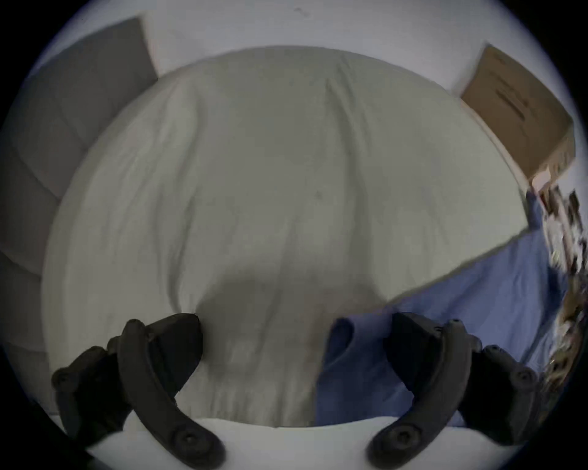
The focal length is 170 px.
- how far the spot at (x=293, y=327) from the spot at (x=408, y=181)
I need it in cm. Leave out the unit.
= 12.3
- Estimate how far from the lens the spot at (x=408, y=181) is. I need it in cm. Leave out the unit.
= 10.7
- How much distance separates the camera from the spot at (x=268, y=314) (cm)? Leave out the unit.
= 7.6
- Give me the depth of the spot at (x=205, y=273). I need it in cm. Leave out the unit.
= 8.3
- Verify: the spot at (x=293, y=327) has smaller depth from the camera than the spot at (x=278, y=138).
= Yes
